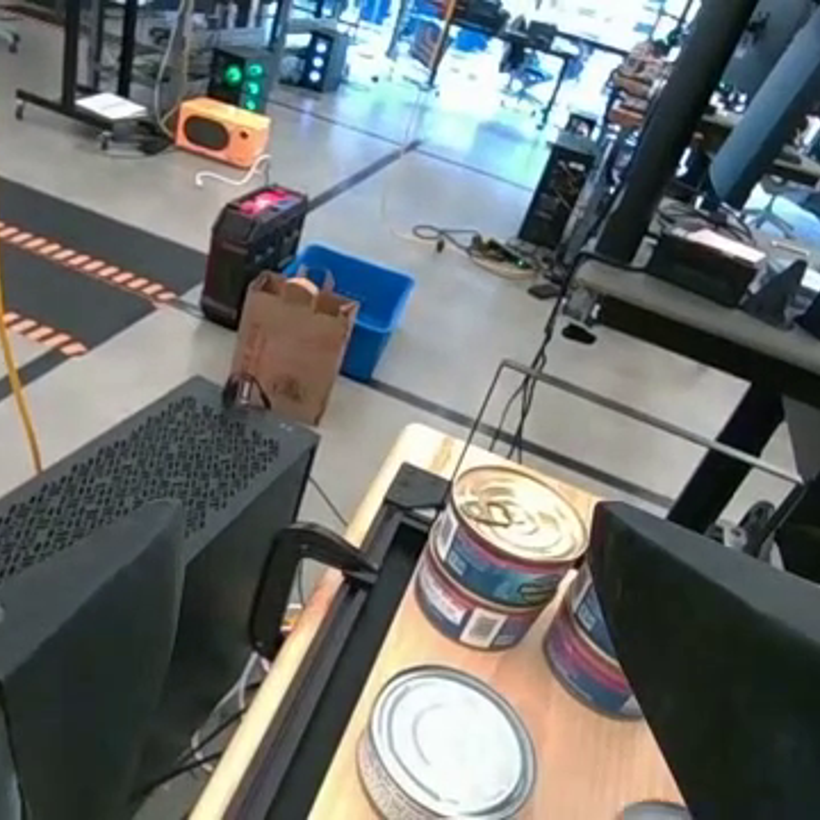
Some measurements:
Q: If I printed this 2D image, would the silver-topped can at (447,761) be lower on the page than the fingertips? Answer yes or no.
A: Yes.
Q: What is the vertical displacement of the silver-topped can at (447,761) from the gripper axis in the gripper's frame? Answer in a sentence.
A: Nudge it 22.1 centimetres down.
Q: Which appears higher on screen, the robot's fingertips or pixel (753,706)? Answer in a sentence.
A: The robot's fingertips are higher in the frame.
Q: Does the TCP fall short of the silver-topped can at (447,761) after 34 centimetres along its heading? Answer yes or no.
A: no
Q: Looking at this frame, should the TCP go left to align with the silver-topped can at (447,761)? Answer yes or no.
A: no
